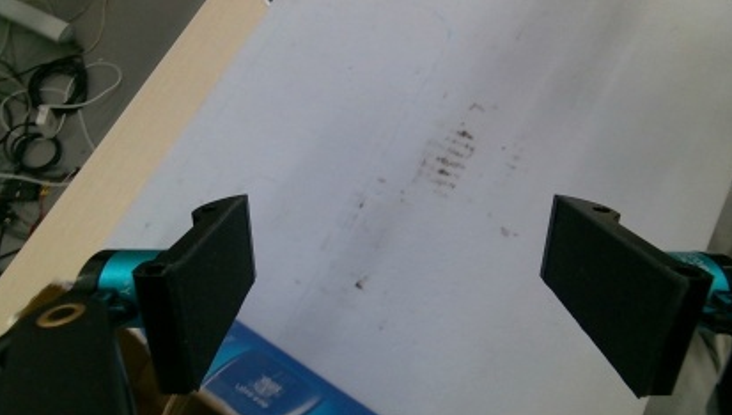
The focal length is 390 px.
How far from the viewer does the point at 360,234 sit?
368 millimetres

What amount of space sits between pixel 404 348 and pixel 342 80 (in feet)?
0.905

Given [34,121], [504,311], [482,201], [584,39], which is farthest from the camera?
[34,121]

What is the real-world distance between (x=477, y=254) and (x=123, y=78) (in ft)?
4.551

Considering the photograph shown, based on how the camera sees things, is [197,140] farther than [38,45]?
No

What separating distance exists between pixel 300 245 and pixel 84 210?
25.3cm

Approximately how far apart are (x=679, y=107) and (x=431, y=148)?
0.248 metres

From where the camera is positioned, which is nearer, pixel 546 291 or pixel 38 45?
pixel 546 291

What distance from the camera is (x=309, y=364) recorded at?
1.121 feet

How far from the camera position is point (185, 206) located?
38.7 centimetres

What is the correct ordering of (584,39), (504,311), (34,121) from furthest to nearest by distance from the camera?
1. (34,121)
2. (584,39)
3. (504,311)

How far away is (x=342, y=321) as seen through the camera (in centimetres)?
34.9

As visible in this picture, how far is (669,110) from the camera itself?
1.239 ft

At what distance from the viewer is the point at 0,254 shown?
114.9 cm

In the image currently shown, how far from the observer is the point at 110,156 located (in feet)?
1.413

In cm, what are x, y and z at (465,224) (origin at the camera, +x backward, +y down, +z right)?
(-36.4, 1.6, 9.4)

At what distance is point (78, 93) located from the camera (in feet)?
4.202

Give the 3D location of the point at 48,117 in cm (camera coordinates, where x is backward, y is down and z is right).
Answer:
(-126.6, -29.7, -105.3)

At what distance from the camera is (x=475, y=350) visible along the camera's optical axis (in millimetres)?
337

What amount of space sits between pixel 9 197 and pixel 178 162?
4.011 feet

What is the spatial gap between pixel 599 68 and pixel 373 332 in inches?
13.77

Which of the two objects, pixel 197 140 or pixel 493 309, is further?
pixel 197 140

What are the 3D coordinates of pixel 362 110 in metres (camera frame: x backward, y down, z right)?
(-0.400, -0.100, -0.004)
